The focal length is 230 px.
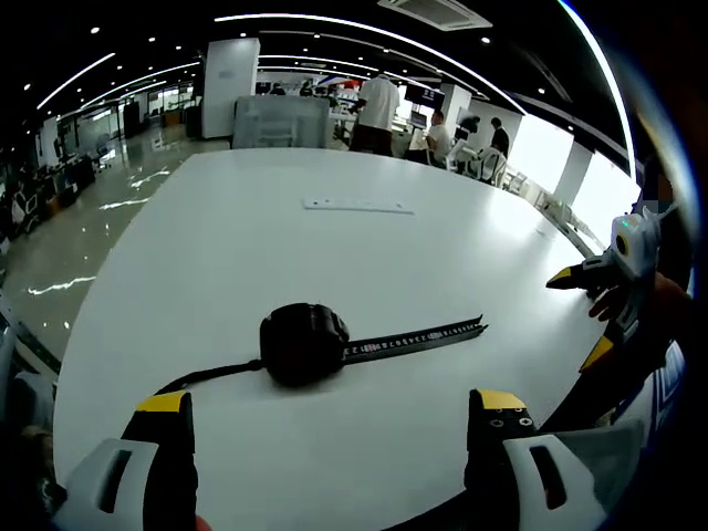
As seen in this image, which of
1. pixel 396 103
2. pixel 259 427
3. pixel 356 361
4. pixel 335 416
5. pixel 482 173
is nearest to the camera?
pixel 259 427

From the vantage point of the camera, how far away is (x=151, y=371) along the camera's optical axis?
0.195 meters

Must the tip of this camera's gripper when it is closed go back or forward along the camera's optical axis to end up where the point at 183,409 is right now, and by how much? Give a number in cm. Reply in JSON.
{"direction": "back", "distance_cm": 5.1}

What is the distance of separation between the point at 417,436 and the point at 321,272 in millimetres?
264

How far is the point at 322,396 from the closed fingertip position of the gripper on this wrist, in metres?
0.132

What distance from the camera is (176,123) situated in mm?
3794

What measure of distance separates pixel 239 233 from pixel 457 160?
3.933 metres

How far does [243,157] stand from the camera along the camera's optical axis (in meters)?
0.718

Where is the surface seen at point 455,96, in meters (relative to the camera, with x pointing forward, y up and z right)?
(3.745, 4.242, 2.673)

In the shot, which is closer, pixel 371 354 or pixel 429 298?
pixel 371 354

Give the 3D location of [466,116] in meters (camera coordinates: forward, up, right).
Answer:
(3.084, 2.976, 2.308)

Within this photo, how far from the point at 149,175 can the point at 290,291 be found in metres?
3.825

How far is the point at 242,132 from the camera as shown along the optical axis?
87.9 cm

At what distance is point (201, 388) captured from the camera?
0.203m

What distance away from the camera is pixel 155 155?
2990 millimetres

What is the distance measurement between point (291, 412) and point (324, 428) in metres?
0.038

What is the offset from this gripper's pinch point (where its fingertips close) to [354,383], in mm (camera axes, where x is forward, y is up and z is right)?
(129, -58, 12)

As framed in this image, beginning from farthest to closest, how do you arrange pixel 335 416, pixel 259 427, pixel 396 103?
1. pixel 396 103
2. pixel 335 416
3. pixel 259 427

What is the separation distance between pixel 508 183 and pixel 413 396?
5494 millimetres

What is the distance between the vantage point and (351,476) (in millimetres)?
168

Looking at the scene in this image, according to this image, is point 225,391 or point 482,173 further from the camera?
point 482,173

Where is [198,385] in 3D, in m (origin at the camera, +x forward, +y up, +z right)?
(0.204, -0.117, -0.155)

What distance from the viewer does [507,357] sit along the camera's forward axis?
0.963 feet

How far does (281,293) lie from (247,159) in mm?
629

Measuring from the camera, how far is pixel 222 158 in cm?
70.0

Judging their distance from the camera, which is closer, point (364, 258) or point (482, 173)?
point (364, 258)

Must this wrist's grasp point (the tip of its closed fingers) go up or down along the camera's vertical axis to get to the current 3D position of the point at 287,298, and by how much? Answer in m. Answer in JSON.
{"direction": "up", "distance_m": 0.032}
